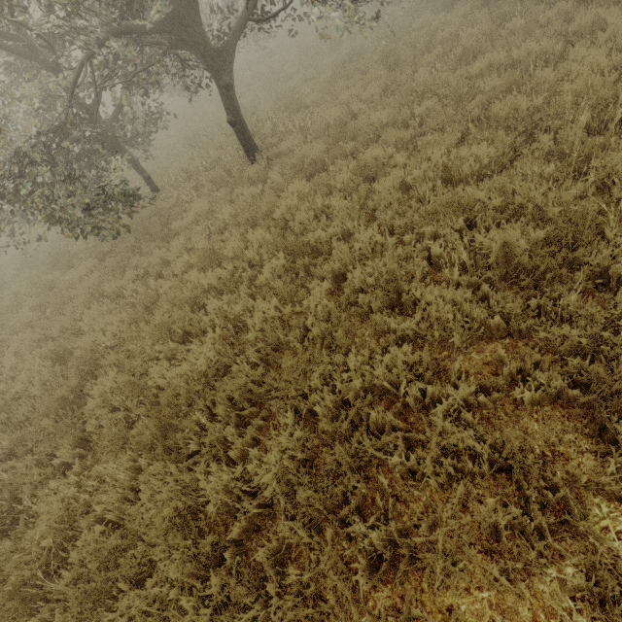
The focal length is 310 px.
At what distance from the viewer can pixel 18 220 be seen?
338 inches

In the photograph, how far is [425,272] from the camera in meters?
3.70

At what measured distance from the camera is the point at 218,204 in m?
7.94

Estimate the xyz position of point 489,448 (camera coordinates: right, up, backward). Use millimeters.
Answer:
(1387, -1069, -2418)

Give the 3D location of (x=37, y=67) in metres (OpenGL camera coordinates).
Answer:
(-7.34, 6.53, -8.34)

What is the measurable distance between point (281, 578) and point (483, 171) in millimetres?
5582

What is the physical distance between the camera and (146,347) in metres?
4.79

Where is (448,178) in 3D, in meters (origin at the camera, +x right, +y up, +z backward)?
(2.26, 2.18, -5.10)

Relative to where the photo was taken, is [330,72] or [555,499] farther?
[330,72]

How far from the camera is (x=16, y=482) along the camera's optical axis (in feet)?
13.5

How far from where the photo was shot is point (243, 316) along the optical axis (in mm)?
4695

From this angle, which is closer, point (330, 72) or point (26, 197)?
point (26, 197)

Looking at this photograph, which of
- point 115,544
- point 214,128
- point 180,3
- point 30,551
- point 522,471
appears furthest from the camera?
point 214,128

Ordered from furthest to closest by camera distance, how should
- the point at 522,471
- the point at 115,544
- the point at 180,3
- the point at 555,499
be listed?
1. the point at 180,3
2. the point at 115,544
3. the point at 522,471
4. the point at 555,499

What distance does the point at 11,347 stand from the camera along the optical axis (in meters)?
6.88

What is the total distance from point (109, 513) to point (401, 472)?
3.12 m

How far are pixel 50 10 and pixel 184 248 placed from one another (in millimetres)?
4912

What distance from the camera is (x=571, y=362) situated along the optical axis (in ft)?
8.39

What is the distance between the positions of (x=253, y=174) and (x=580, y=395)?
304 inches

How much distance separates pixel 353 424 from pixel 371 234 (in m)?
2.58

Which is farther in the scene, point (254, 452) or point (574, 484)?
point (254, 452)

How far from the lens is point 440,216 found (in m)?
4.09

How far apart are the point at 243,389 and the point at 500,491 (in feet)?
8.36
